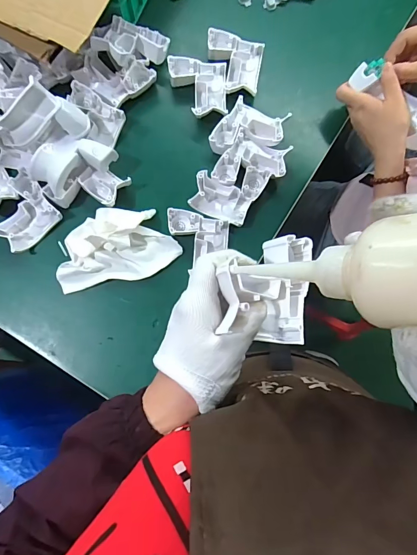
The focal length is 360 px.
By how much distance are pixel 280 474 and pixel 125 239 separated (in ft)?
1.315

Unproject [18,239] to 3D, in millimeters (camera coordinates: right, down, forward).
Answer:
(-287, -57, 538)

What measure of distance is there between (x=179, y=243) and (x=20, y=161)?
10.98 inches

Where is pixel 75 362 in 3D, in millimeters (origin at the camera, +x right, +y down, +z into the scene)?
(-202, 130, 542)

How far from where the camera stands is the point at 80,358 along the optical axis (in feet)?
1.781

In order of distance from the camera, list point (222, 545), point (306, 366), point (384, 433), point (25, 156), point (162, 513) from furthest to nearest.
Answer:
point (25, 156), point (306, 366), point (384, 433), point (162, 513), point (222, 545)

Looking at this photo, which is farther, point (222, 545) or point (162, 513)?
point (162, 513)

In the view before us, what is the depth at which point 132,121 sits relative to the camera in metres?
0.595

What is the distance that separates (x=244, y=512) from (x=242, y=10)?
728mm

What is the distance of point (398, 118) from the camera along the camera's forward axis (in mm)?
499

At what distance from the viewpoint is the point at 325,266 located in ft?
0.619

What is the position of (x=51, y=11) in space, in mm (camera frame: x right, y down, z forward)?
(-214, -364, 488)

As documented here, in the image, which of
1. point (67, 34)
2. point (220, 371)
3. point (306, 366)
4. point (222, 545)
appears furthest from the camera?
point (67, 34)

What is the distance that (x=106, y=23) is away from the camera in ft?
1.819

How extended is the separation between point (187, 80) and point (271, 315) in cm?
46.0

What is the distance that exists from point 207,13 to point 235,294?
1.931ft

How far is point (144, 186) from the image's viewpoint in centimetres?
56.5

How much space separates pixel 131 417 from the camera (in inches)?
10.20

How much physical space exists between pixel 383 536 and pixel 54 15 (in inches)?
25.40

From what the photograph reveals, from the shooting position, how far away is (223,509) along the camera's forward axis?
176 mm

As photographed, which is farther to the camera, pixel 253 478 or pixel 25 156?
pixel 25 156

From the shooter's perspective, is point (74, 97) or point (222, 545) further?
point (74, 97)

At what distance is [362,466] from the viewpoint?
7.53 inches
